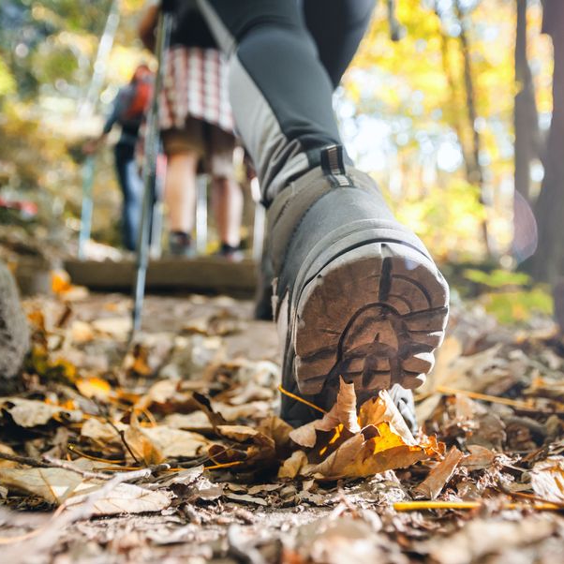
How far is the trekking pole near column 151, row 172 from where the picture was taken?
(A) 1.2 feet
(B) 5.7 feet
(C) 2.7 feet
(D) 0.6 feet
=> B
